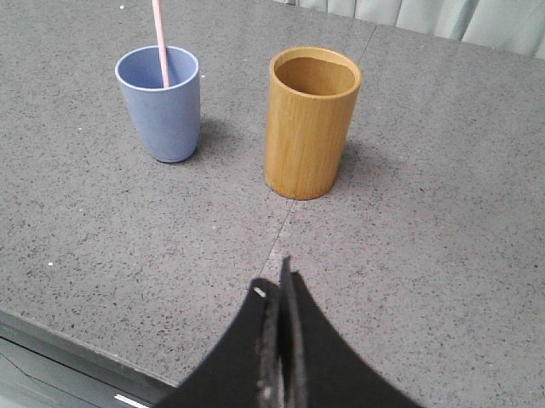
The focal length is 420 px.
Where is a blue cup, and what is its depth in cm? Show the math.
Pixel: (165, 114)
Edges: (157, 46), (157, 159)
Size in pixels = 159 - 46 = 113 px
Actual size ≈ 11.6 cm
Depth = focal length * actual size / size in pixels = 420 * 11.6 / 113 = 43.1 cm
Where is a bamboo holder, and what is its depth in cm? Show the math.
Pixel: (315, 82)
Edges: (308, 199), (317, 48)
Size in pixels = sqrt((317 - 308)^2 + (199 - 48)^2) = 151 px
Actual size ≈ 14.8 cm
Depth = focal length * actual size / size in pixels = 420 * 14.8 / 151 = 41.2 cm
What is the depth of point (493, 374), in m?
0.33
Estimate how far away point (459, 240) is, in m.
0.42
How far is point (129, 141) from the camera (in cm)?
48.8
